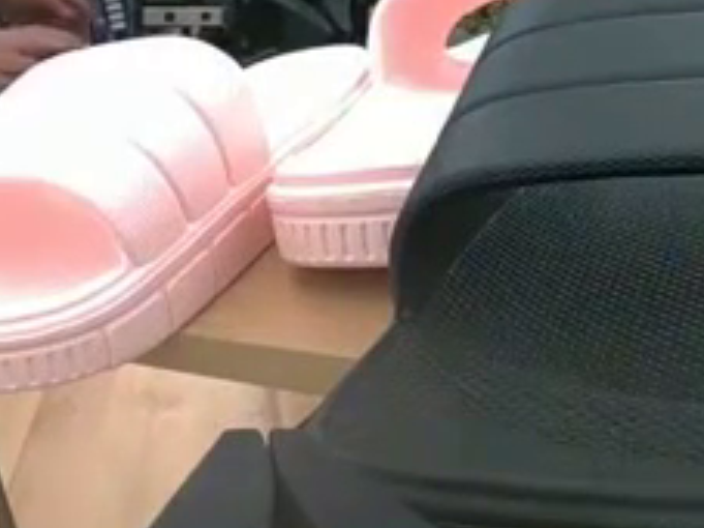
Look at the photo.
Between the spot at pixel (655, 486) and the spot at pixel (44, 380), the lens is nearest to the spot at pixel (655, 486).
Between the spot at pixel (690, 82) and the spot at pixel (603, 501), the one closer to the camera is the spot at pixel (603, 501).
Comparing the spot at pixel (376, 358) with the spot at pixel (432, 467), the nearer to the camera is the spot at pixel (432, 467).
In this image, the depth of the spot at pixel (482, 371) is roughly 15.5 centimetres.
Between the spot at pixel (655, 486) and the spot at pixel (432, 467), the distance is 2.8 centimetres.
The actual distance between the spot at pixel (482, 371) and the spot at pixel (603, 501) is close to 3.2 centimetres.
